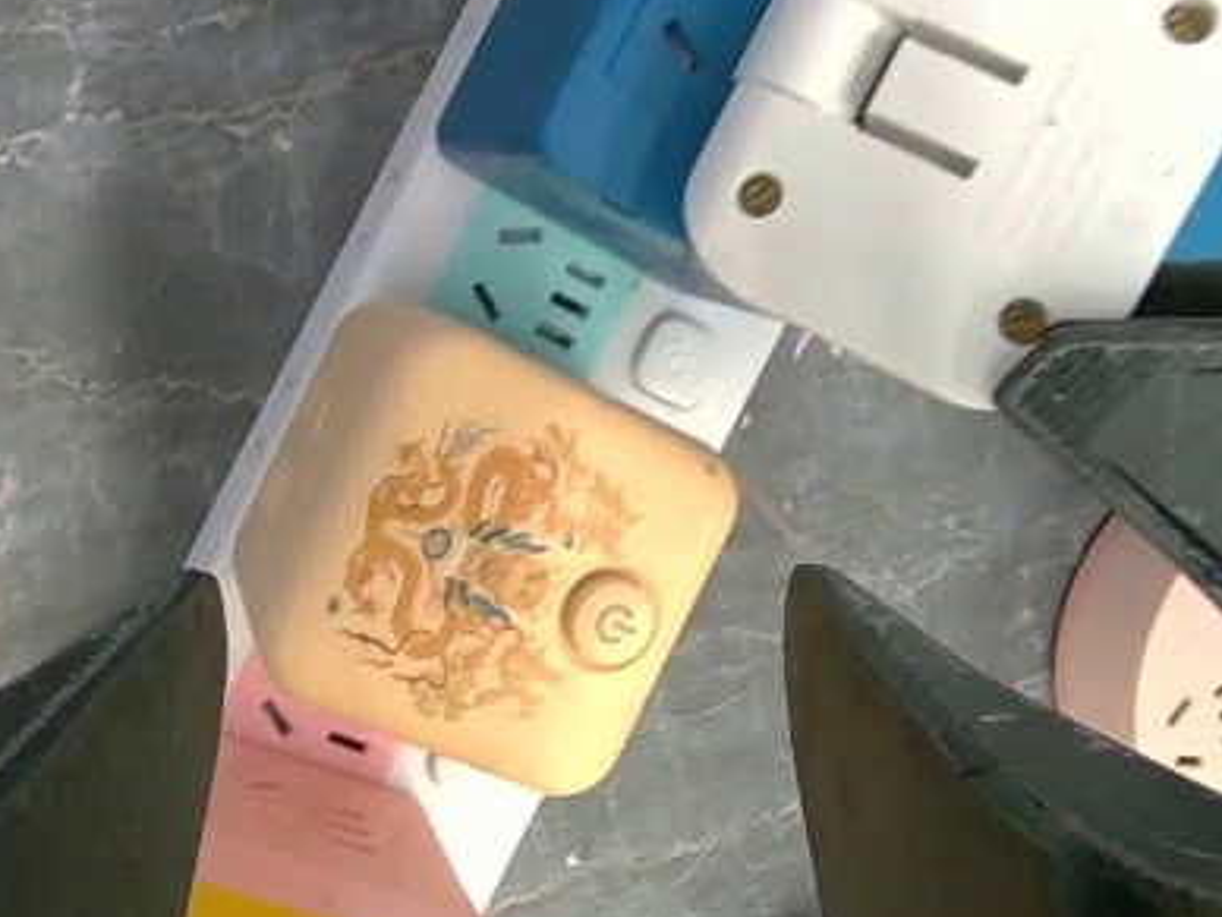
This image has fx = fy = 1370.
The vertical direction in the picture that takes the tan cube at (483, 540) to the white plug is up.
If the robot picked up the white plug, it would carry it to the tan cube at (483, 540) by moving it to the left in the frame.
